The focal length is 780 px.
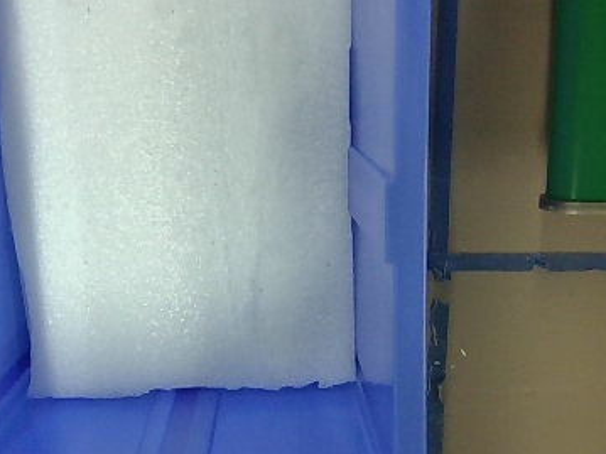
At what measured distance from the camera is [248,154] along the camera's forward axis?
377 millimetres

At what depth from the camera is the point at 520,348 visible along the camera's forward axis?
0.436 metres

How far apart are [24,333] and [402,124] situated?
9.21 inches

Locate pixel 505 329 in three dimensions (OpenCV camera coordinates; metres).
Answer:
(0.108, 0.056, 0.433)

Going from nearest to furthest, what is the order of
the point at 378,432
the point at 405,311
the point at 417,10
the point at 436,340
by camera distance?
the point at 417,10, the point at 405,311, the point at 378,432, the point at 436,340

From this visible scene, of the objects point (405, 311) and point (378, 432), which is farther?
point (378, 432)

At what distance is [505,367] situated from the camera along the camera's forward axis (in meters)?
0.437

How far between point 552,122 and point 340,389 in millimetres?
165

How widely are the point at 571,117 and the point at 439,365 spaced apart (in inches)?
6.14

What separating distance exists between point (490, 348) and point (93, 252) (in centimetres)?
21.8

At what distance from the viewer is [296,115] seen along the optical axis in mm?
375

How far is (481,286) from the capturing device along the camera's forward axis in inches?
16.84

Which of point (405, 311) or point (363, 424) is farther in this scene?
point (363, 424)

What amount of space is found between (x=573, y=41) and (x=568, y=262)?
0.433ft

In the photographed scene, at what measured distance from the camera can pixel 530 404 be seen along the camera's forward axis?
0.442m

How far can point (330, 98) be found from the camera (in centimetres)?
37.4

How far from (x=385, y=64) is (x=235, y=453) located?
0.595 ft

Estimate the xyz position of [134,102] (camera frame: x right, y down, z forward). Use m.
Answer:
(-0.081, -0.060, 0.369)

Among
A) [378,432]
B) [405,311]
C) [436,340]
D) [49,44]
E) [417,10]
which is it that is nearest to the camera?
[417,10]

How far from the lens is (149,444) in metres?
0.354

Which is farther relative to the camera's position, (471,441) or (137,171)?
(471,441)

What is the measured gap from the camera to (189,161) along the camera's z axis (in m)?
0.376

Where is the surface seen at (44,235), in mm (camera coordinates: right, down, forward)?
(-128, 4, 378)
